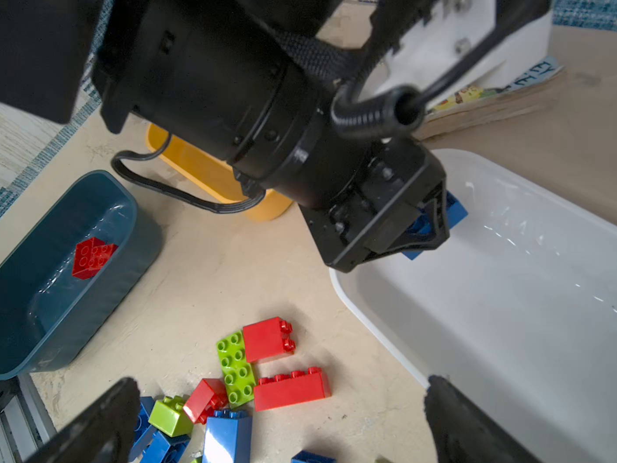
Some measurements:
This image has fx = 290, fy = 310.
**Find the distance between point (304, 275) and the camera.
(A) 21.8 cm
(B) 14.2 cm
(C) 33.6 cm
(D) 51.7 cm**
(C) 33.6 cm

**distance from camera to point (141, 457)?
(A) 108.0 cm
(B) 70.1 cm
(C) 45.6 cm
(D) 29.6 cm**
(D) 29.6 cm

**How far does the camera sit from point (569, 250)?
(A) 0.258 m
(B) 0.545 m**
(A) 0.258 m

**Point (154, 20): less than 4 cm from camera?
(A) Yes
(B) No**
(B) No

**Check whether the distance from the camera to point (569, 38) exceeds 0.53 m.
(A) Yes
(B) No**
(B) No

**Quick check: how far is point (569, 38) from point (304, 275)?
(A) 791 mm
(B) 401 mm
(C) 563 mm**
(B) 401 mm

